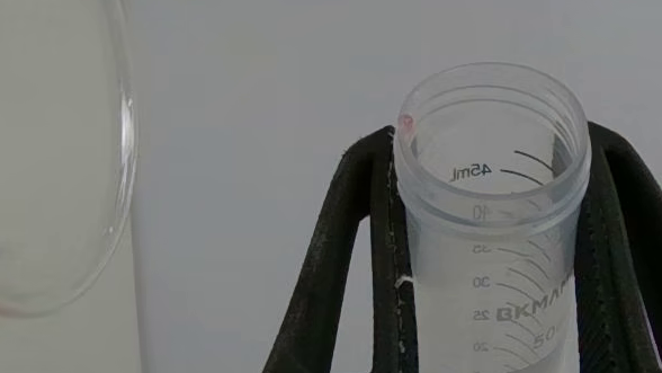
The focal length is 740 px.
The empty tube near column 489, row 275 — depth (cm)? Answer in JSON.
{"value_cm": 15.0}
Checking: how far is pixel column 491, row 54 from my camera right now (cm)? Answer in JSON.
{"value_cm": 36.7}
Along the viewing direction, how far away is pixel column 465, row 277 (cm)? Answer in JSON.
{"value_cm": 15.1}
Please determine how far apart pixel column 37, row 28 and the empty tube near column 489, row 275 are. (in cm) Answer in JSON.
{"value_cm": 25.1}
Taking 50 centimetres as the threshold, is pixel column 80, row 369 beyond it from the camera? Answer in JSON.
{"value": false}
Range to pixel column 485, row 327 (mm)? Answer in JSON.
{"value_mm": 159}
